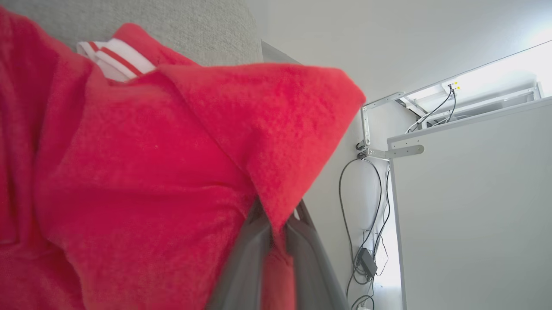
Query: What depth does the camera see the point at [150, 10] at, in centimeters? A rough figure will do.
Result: I'd say 18cm.
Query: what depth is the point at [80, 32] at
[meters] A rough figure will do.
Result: Roughly 0.14m.
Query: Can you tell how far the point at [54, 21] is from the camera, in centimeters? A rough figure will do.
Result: It's 13cm away.
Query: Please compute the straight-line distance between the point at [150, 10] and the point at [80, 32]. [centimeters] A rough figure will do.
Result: About 6cm apart.
